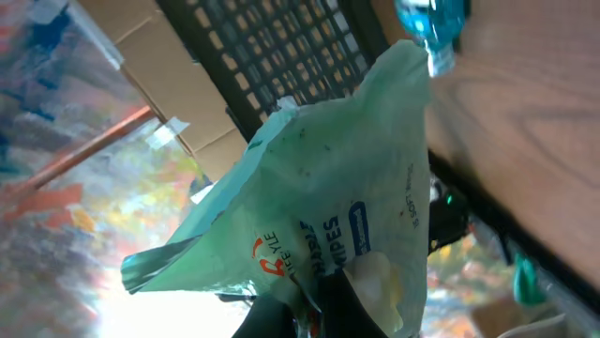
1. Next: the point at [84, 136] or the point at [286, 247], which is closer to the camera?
point at [286, 247]
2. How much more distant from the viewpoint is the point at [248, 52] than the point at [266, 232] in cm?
39.3
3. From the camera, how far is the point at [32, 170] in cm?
105.2
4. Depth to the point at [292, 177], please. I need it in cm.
8.1
